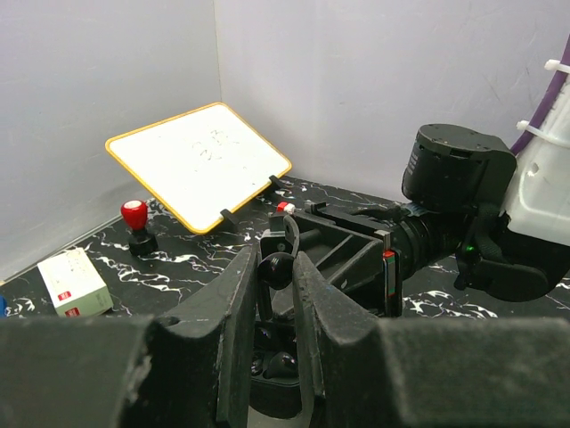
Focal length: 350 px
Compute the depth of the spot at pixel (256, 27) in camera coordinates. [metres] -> Close to 0.681 m.
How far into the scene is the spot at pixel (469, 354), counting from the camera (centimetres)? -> The spot at pixel (469, 354) sits about 3.2 cm away.
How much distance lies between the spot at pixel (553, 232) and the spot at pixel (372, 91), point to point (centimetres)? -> Close to 44.6 cm.
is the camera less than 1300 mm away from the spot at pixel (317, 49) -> Yes.
